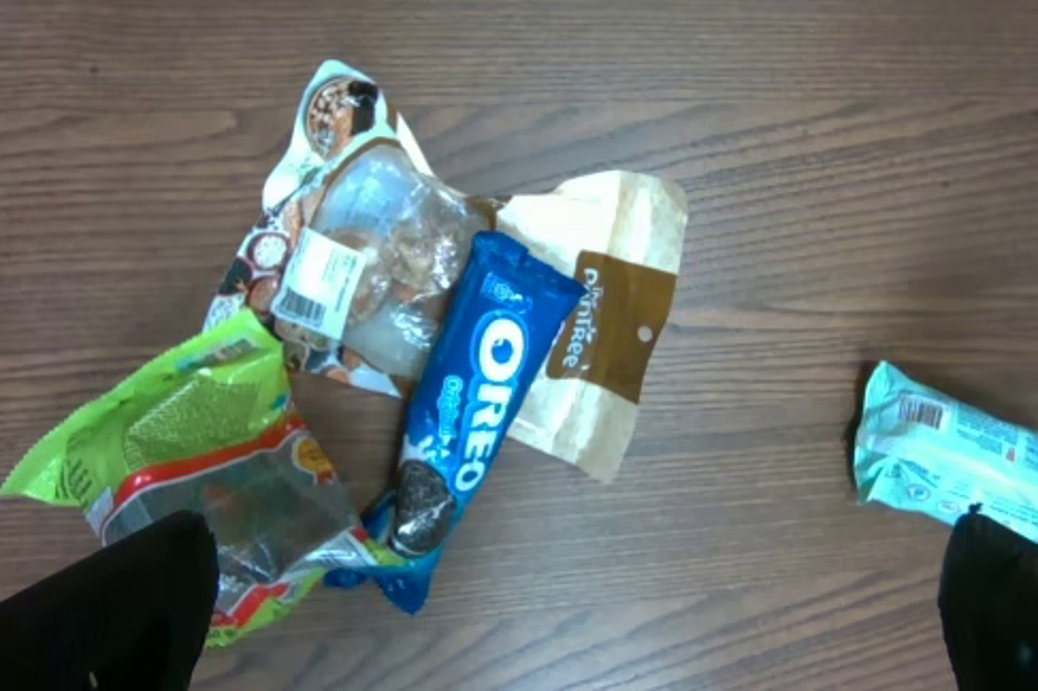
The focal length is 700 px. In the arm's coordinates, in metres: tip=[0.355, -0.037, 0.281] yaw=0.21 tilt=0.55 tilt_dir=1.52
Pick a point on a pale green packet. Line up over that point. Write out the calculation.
Pale green packet: pixel (943, 459)
Spot straight below the gripper: (487, 416)
Error right in the picture ≈ 0.253 m
Error up in the picture ≈ -0.025 m
Picture right, in the arm's axes = (cos(yaw), sin(yaw)) = (cos(0.21), sin(0.21)) = (0.978, 0.208)
Picture up, in the arm's axes = (-sin(yaw), cos(yaw)) = (-0.208, 0.978)
Move = error right × picture right + error up × picture up = 0.253 × (0.978, 0.208) + (-0.025) × (-0.208, 0.978) = (0.253, 0.028) m
Target = tip + move = (0.355, -0.037) + (0.253, 0.028) = (0.608, -0.009) m
Length of the move = √(0.253² + 0.028²) = 0.255 m
Already lined up (within 0.02 m)? 0.255 ≥ 0.02, so no
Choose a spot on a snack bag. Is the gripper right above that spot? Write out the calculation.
Snack bag: pixel (190, 442)
Spot straight below the gripper: (487, 416)
Error right in the picture ≈ -0.133 m
Error up in the picture ≈ -0.013 m
Picture right, in the arm's axes = (cos(yaw), sin(yaw)) = (cos(0.21), sin(0.21)) = (0.978, 0.208)
Picture up, in the arm's axes = (-sin(yaw), cos(yaw)) = (-0.208, 0.978)
Move = error right × picture right + error up × picture up = -0.133 × (0.978, 0.208) + (-0.013) × (-0.208, 0.978) = (-0.127, -0.040) m
Target = tip + move = (0.355, -0.037) + (-0.127, -0.040) = (0.228, -0.077) m
Length of the move = √((-0.127)² + (-0.040)²) = 0.133 m
Lined up (within 0.02 m)? 0.133 ≥ 0.02, so no
